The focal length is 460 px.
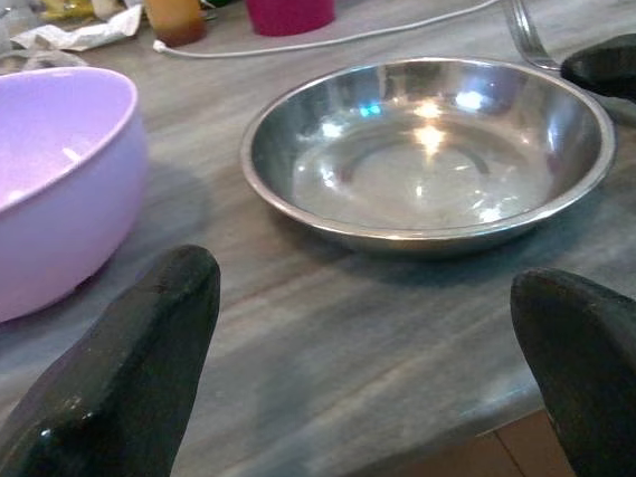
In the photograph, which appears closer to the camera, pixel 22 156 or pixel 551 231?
pixel 551 231

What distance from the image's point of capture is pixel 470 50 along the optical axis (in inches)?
12.67

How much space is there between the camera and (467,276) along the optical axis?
162mm

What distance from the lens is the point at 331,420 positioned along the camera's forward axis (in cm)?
13.1

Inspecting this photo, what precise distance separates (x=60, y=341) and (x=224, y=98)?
0.211 metres

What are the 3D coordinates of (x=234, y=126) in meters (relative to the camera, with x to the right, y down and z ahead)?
(-0.052, -0.070, 0.287)

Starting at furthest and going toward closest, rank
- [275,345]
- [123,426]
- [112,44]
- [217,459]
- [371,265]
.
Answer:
[112,44], [371,265], [275,345], [217,459], [123,426]

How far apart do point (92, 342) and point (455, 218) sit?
0.505 feet

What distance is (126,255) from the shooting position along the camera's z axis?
0.668ft

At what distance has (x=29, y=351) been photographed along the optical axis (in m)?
0.170

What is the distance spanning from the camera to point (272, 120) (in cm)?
22.5

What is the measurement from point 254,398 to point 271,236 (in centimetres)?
7.6

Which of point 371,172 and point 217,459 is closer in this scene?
point 217,459

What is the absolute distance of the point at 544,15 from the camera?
0.352 meters

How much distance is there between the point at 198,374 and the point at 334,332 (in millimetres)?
72

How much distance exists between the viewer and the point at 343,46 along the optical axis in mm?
373

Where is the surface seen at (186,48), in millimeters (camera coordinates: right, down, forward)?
(-123, -179, 435)

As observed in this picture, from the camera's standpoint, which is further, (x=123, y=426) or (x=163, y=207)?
(x=163, y=207)

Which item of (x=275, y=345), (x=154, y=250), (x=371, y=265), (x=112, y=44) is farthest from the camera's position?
(x=112, y=44)

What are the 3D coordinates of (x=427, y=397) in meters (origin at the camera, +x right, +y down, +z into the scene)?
(0.032, 0.047, 0.132)

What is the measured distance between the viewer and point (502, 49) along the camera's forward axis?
1.024ft

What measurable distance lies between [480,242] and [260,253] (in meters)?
0.089

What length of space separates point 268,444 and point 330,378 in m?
0.027
